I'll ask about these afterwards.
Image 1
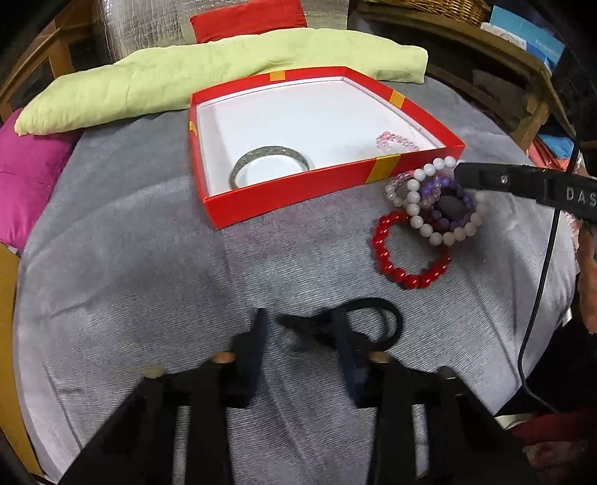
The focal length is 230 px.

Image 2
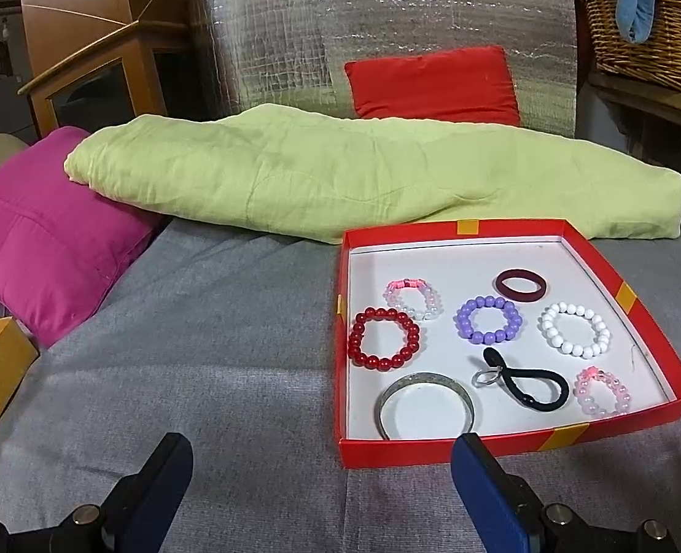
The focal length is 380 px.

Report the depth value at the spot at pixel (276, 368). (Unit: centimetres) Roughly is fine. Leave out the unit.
28
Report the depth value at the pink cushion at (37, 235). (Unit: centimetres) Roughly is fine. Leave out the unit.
38
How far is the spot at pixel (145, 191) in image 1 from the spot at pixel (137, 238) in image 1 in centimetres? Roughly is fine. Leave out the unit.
6
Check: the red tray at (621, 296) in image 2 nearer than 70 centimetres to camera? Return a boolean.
True
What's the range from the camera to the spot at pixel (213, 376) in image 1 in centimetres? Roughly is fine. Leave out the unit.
7
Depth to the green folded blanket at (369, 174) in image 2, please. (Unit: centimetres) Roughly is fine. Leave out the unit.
44
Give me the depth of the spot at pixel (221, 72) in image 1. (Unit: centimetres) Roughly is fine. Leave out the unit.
27
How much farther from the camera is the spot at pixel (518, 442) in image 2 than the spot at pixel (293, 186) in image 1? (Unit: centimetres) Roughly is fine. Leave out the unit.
3
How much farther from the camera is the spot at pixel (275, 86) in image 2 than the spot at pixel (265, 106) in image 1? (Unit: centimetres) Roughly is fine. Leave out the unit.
68
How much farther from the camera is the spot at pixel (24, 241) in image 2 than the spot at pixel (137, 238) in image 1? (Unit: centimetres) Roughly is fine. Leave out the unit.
21
